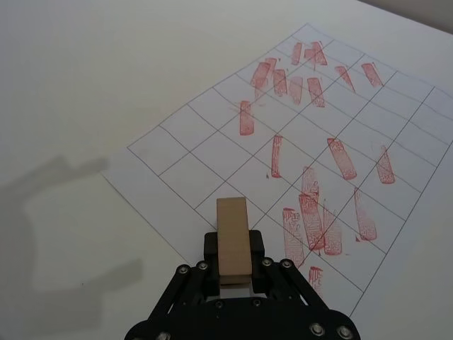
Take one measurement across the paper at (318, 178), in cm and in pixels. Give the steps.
Physical size ≈ 18.2 cm
Edge pixels: (184, 106), (403, 224)
Apparent size = √((403 - 184)² + (224 - 106)²) = 249 px
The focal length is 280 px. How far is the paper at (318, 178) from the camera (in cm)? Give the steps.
Depth = focal length × physical size / apparent size = 280 × 18.2 / 249 = 20.5 cm
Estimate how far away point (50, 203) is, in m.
0.194
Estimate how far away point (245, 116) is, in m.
0.222
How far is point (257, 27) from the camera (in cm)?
27.0
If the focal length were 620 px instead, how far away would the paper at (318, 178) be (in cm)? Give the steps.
Depth = focal length × physical size / apparent size = 620 × 18.2 / 249 = 45.3 cm
